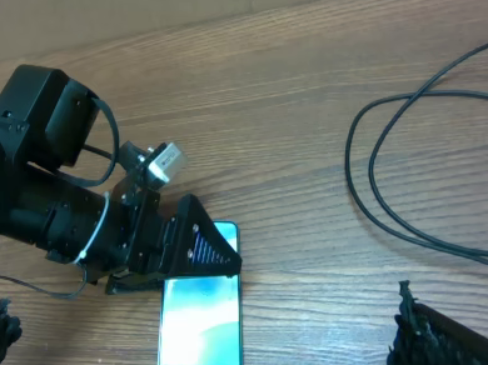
The horizontal offset in the image from the tool tip to the phone is 0.2 inches to the left.
The forward distance from the fingertips along the gripper's axis to the phone is 9.2 inches.
